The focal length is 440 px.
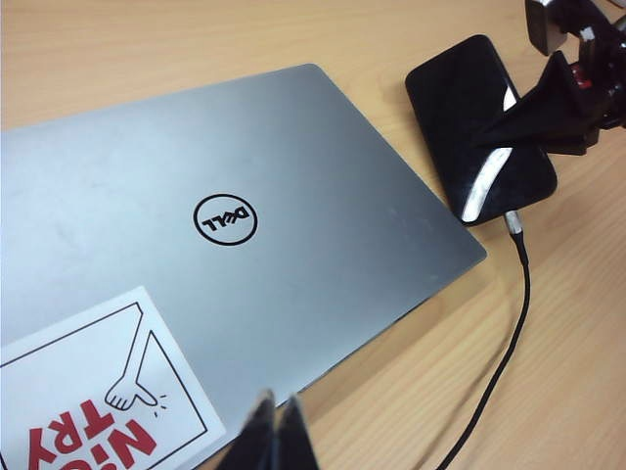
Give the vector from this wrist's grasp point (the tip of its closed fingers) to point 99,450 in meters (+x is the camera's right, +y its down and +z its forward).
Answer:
(-0.090, 0.058, 0.104)

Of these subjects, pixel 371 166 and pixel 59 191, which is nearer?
pixel 59 191

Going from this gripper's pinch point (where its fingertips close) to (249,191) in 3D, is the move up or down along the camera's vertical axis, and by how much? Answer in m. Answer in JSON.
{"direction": "up", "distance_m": 0.068}

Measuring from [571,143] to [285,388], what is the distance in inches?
11.53

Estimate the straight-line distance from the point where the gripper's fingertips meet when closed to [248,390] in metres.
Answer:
0.146

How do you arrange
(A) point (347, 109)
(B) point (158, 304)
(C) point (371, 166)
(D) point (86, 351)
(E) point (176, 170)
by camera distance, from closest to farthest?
(D) point (86, 351) → (B) point (158, 304) → (E) point (176, 170) → (C) point (371, 166) → (A) point (347, 109)

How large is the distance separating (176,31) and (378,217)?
0.256 metres

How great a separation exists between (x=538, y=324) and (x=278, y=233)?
21.1 cm

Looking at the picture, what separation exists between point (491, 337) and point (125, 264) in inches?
9.77

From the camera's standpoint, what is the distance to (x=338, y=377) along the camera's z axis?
27.0 centimetres

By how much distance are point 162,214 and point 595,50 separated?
1.016 feet

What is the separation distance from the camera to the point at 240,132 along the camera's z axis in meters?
0.329

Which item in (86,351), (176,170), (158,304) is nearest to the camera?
(86,351)

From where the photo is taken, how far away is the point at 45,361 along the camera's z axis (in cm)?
21.1

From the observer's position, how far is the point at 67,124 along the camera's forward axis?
0.942ft

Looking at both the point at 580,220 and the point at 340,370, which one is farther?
the point at 580,220

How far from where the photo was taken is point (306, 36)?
0.460 m

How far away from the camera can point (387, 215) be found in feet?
1.073

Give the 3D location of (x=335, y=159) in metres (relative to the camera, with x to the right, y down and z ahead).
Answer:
(0.011, -0.060, 0.343)

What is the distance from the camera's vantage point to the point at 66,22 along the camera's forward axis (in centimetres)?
37.1

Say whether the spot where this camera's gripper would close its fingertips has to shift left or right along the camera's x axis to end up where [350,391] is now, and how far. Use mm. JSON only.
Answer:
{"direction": "right", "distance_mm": 27}

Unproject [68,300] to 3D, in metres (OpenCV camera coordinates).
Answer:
(-0.130, 0.033, 0.230)

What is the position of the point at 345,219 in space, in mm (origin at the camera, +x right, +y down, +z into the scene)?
(17, -12, 313)

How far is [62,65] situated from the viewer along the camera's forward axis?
1.127 ft

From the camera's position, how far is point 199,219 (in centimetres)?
27.8

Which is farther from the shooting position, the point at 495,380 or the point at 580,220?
the point at 580,220

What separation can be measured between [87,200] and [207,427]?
148 millimetres
